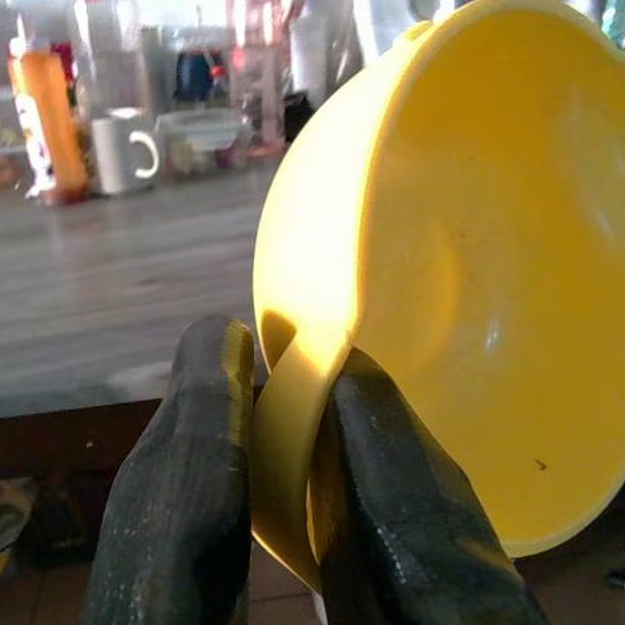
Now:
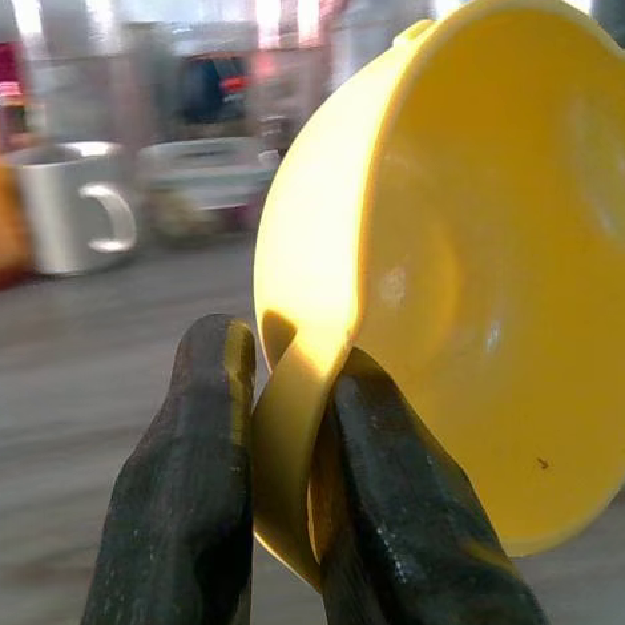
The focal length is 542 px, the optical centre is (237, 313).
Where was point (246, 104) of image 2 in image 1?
[228, 86]
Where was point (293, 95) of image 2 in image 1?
[261, 79]
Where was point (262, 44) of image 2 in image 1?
[239, 42]
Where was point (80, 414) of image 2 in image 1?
[147, 247]
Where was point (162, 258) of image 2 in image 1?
[176, 186]
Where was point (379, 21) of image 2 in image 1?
[321, 23]
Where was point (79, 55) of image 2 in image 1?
[111, 51]
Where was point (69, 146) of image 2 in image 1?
[113, 113]
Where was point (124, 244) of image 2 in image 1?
[152, 173]
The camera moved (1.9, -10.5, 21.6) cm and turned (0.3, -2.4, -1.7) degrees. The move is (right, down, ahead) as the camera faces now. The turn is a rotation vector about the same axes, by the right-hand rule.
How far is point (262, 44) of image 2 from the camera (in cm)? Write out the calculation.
Match in image 1: (239, 42)
Lens distortion: small
Corrected for the turn = (239, 42) rotated by (-0.3, 2.4, 1.7) degrees = (270, 46)
Parallax in x = 270 - 262 = 8 px, too small to triangulate
Depth by eye ~ 50.0 cm
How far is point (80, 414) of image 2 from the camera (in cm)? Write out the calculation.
Match in image 1: (147, 247)
Lens distortion: small
Corrected for the turn = (147, 247) rotated by (-0.3, 2.4, 1.7) degrees = (172, 248)
Parallax in y = 248 - 414 = -166 px
Pixels from centre = 248 - 313 = -65 px
Depth = (focal length * move down - pixels from centre * move ahead) / parallax = (542 * (-10.5) - (-65) * 21.6) / (-166) = (-5691 - (-1404)) / (-166) = -4287 / (-166) = 25.8 cm
